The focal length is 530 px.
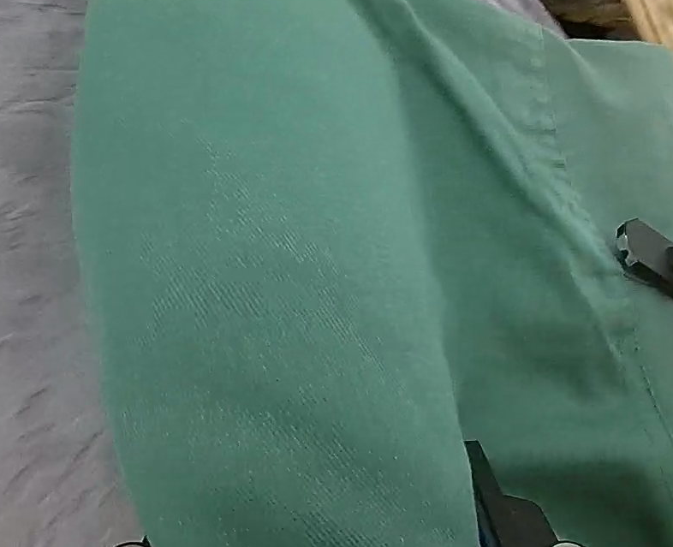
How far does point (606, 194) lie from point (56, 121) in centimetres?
21.6

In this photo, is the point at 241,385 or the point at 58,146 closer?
the point at 241,385

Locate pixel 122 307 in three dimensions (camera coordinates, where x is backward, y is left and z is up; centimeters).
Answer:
(-8.3, 3.6, -0.5)

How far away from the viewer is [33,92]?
0.187 metres

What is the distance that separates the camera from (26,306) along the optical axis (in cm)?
16.1

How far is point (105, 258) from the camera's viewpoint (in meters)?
0.087

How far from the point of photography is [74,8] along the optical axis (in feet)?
0.680

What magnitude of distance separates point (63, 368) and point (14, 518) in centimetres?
5.4

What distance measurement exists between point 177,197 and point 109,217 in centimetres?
1.4

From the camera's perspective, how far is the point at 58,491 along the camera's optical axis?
0.143 meters

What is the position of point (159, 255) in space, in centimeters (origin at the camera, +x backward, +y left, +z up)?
(-8.4, 2.9, 0.3)

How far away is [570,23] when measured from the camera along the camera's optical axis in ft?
1.865

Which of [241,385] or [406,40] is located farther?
[406,40]

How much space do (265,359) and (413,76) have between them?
109 millimetres

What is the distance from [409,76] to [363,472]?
11.9 cm

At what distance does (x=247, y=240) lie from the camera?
86 millimetres

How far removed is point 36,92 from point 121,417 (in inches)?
6.89

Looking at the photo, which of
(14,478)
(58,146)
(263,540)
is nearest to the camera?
(263,540)

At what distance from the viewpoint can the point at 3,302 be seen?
15.7 cm

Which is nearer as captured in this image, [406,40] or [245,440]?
[245,440]

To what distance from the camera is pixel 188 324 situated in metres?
0.081

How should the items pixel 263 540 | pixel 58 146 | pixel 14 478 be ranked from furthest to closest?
pixel 58 146, pixel 14 478, pixel 263 540

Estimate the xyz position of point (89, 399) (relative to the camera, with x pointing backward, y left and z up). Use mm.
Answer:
(-162, 84, -41)
